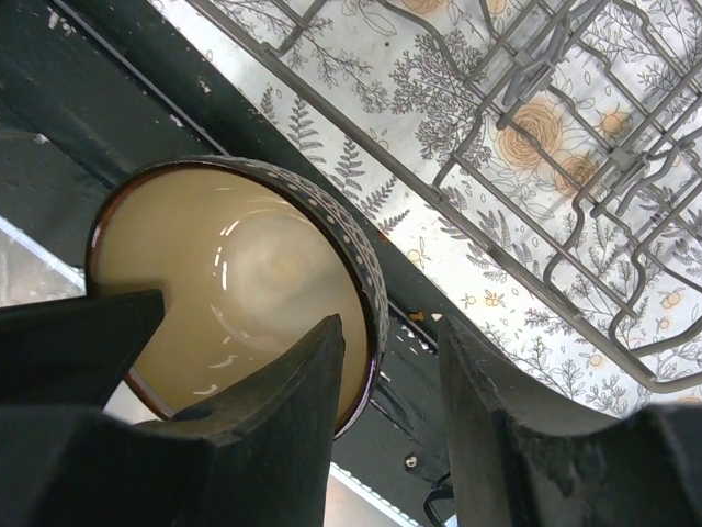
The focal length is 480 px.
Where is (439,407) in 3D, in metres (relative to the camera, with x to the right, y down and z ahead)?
(0.066, 0.108, 0.348)

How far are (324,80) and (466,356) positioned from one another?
8.72 inches

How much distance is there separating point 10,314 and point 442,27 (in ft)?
0.805

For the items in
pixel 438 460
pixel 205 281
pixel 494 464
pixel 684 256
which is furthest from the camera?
pixel 438 460

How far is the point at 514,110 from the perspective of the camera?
10.36 inches

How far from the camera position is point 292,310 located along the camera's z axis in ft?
0.667

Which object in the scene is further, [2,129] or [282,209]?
[2,129]

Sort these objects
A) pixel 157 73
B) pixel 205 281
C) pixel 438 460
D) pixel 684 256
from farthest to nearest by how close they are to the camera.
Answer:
1. pixel 438 460
2. pixel 684 256
3. pixel 157 73
4. pixel 205 281

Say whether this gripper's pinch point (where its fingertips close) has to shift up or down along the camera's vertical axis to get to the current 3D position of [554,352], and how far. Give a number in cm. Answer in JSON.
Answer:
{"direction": "down", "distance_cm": 4.5}

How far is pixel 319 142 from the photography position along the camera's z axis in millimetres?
292

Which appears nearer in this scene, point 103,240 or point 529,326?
point 103,240

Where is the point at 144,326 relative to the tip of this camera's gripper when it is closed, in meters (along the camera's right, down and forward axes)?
(-0.091, 0.004, 0.041)

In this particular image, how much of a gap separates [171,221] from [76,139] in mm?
159

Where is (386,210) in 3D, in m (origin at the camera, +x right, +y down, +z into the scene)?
(0.024, -0.034, 0.304)

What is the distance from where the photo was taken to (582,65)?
0.887 feet

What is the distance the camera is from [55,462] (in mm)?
33

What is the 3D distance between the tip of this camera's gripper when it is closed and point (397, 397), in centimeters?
21.4

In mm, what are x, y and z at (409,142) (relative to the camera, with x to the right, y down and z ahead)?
(37, -74, 290)

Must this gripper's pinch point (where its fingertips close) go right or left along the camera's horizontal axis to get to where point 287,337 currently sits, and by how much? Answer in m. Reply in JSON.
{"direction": "left", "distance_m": 0.039}

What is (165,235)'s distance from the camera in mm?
185

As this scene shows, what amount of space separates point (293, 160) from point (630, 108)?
0.211m

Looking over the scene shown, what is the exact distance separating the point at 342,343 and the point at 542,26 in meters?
0.227

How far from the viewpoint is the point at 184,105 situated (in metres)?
0.289

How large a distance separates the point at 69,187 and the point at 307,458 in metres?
0.277

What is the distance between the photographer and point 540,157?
0.950 feet

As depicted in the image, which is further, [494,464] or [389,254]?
[389,254]

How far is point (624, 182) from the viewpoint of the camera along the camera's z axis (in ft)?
0.906
